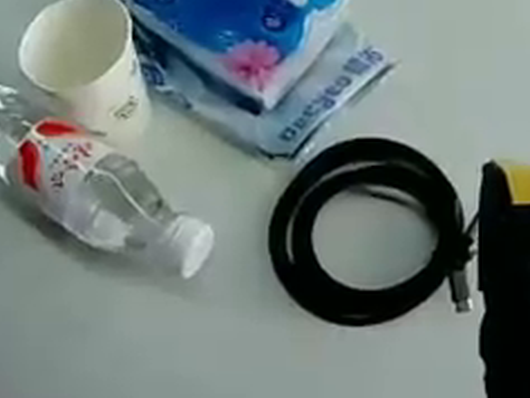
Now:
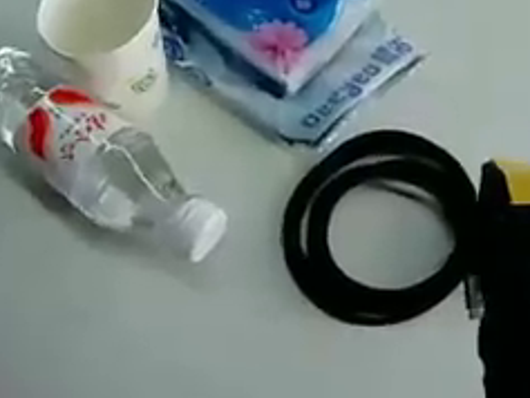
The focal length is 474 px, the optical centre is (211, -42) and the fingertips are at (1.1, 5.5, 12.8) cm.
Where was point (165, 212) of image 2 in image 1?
[155, 232]
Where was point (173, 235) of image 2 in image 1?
[164, 254]
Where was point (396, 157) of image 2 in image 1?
[376, 163]
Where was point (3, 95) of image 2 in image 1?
out of view
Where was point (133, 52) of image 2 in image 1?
[112, 82]
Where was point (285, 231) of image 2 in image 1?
[271, 241]
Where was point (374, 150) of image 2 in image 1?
[353, 158]
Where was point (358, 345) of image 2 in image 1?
[346, 345]
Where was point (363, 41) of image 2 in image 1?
[335, 53]
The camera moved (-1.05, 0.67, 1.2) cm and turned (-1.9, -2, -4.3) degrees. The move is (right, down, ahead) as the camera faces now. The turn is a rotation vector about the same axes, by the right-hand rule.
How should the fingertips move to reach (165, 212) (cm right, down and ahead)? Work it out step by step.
In image 1: (155, 232)
Lens distortion: too large to triangulate
Estimated depth ≈ 22.5 cm
Right of the camera ≈ -2.4 cm
Down from the camera ≈ 13.5 cm
From the fingertips = (right, down, depth) − fingertips = (-2.4, 13.5, 22.5) − (1.1, 5.5, 12.8) = (-3.5, 8.0, 9.7) cm
Would closing now pinch that exact spot? no
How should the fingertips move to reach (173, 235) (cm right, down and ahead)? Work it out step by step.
In image 1: (164, 254)
Lens distortion: too large to triangulate
Estimated depth ≈ 22.0 cm
Right of the camera ≈ -2.0 cm
Down from the camera ≈ 14.7 cm
From the fingertips = (right, down, depth) − fingertips = (-2.0, 14.7, 22.0) − (1.1, 5.5, 12.8) = (-3.1, 9.2, 9.2) cm
Would closing now pinch that exact spot? no
